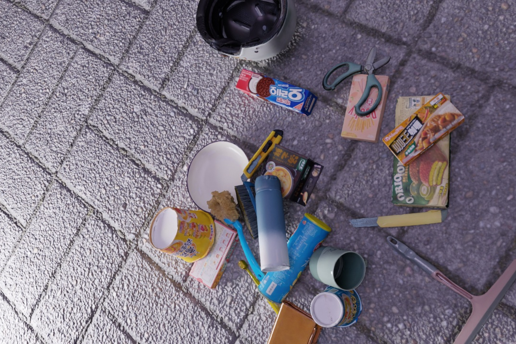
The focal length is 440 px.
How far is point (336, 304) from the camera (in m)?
0.887
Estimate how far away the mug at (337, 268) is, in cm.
95.3
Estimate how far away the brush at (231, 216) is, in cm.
105.9
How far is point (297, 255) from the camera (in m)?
0.975
